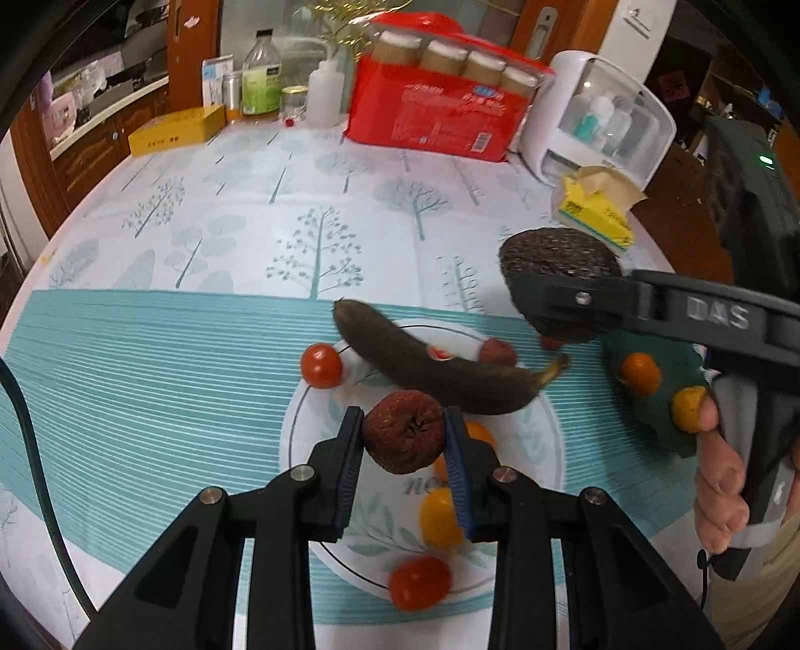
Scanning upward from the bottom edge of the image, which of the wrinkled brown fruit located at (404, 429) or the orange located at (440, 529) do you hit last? The wrinkled brown fruit.
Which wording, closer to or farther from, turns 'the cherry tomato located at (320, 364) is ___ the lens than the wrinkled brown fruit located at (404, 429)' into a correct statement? Farther from.
